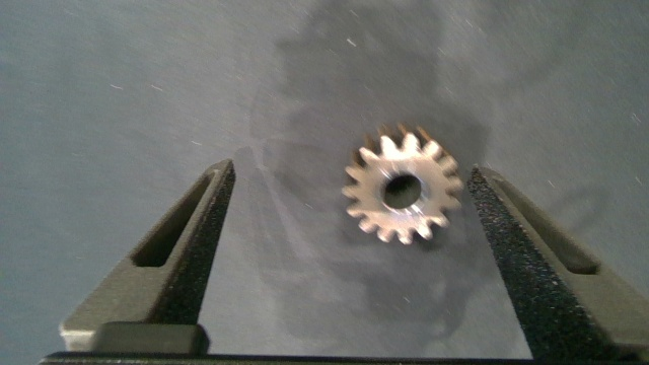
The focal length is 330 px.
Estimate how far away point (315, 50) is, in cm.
12.8
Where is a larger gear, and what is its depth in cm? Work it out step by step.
Pixel: (404, 191)
Edge pixels: (361, 228), (442, 148)
Apparent size = sqrt((442 - 361)**2 + (228 - 148)**2) = 114 px
Actual size ~ 4.1 cm
Distance from the camera = focal length * actual size / apparent size = 330 * 4.1 / 114 = 11.9 cm
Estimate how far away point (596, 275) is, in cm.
7.6
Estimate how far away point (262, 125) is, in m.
0.141
